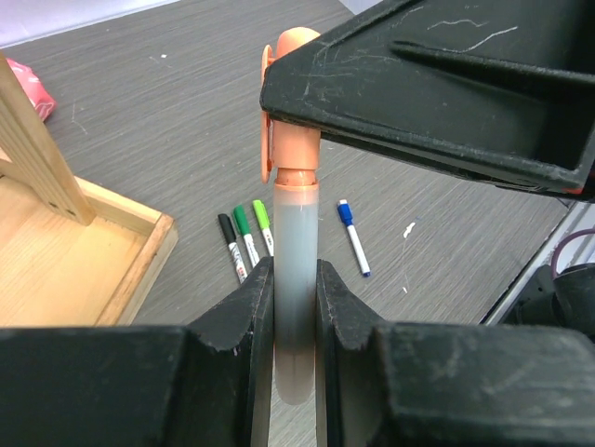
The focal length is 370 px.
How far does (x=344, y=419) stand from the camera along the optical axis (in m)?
0.062

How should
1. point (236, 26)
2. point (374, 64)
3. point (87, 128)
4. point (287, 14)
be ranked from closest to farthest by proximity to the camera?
point (374, 64), point (87, 128), point (236, 26), point (287, 14)

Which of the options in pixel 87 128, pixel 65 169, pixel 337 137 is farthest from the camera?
pixel 87 128

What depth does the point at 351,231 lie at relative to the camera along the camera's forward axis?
19.16 inches

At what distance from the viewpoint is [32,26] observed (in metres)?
0.528

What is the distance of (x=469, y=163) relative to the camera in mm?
91

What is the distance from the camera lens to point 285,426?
1.225ft

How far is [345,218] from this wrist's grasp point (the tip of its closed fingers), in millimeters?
349

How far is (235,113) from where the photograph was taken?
0.543 metres

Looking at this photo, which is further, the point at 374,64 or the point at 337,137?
the point at 337,137

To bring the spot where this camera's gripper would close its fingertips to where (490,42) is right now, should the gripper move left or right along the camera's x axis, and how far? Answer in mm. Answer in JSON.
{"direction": "right", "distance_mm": 51}

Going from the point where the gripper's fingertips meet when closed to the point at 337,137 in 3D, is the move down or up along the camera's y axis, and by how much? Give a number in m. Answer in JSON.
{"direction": "up", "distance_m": 0.046}

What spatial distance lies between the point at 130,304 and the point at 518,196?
0.598 meters

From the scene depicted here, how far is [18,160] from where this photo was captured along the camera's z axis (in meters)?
0.320

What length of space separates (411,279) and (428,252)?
0.053 meters

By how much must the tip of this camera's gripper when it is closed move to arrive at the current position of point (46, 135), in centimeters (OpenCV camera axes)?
(-20.0, -8.9, 14.1)

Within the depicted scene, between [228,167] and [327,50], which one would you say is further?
[228,167]

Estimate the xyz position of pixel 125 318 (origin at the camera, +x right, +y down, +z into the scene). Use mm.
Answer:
(-171, 93, 361)

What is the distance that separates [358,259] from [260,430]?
39.9 cm

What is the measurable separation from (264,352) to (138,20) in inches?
26.17

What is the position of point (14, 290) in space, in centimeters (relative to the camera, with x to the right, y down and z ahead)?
(-28.9, 6.6, 36.8)

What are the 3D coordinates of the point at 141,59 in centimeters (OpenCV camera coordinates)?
(-23.8, -25.3, 55.0)

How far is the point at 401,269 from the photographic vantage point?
48.6 cm

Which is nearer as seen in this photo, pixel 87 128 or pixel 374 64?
pixel 374 64

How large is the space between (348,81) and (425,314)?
42.8 centimetres

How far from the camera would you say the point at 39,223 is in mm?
403

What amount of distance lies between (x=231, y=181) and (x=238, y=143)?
64 millimetres
